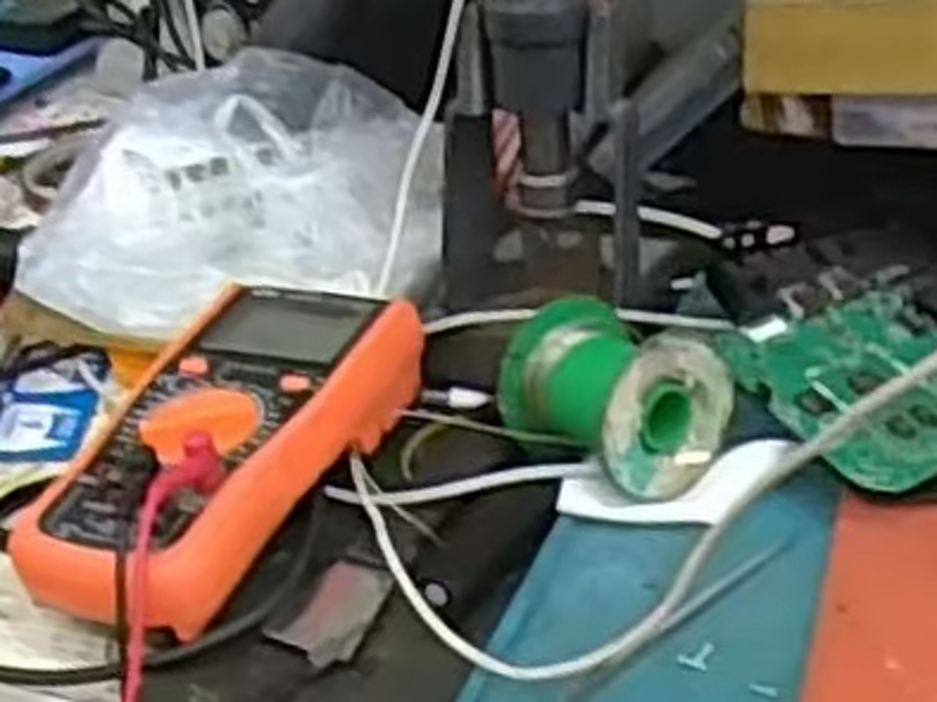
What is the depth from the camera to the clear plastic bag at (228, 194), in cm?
74.9
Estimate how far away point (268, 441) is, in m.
0.59
